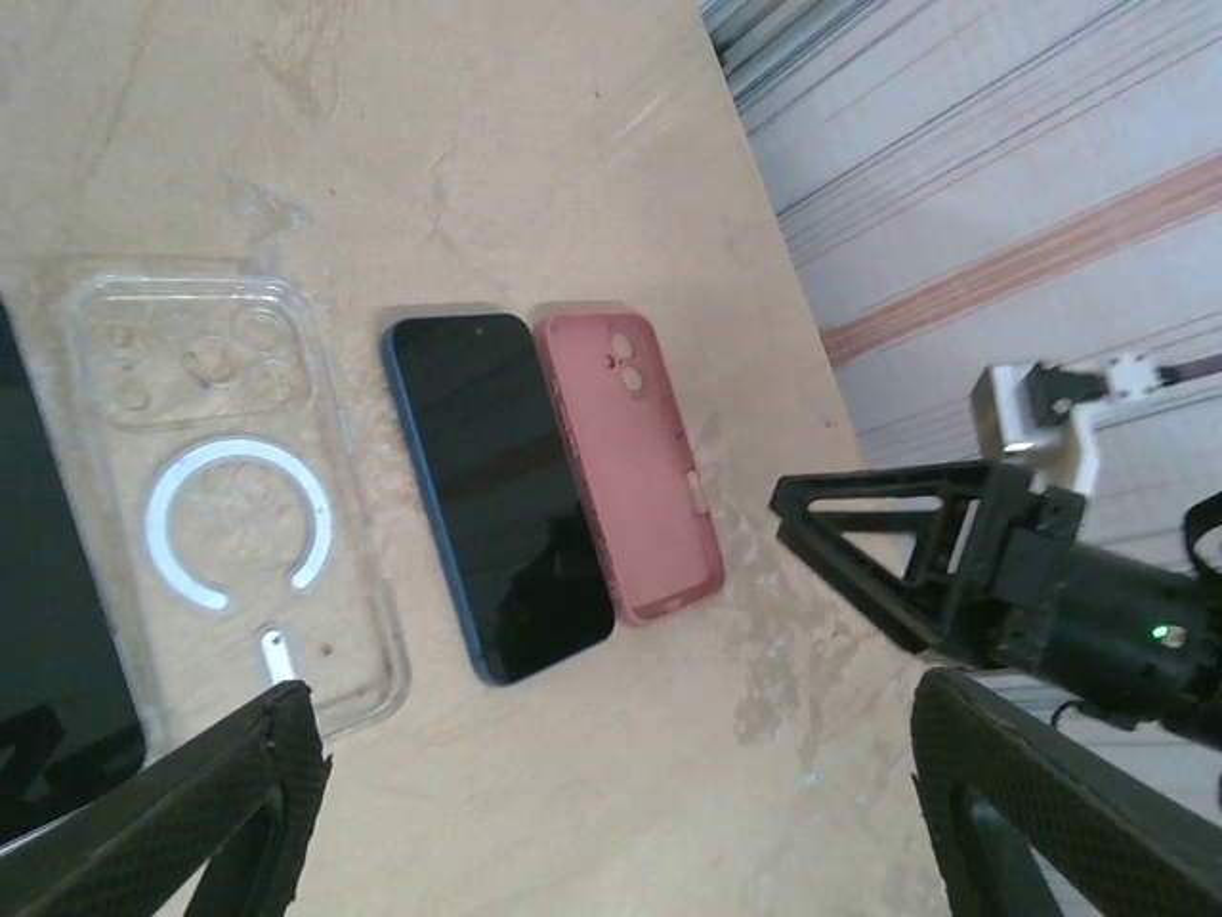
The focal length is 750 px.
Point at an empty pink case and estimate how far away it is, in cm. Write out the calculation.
Pixel: (631, 461)
Opposite edges: (588, 309), (677, 610)
Apparent span = sqrt((677 - 588)**2 + (610 - 309)**2) = 314 px
Physical span ~ 15.5 cm
Distance from the camera = focal length * physical span / apparent span = 750 * 15.5 / 314 = 37.0 cm
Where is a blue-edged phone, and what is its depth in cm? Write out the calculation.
Pixel: (499, 497)
Opposite edges: (450, 315), (551, 666)
Apparent span = sqrt((551 - 450)**2 + (666 - 315)**2) = 365 px
Physical span ~ 14.7 cm
Distance from the camera = focal length * physical span / apparent span = 750 * 14.7 / 365 = 30.2 cm
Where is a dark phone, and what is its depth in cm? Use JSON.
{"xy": [58, 652], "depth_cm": 19.3}
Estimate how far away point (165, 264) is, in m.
0.245
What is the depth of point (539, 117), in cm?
39.5
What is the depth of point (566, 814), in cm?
28.7
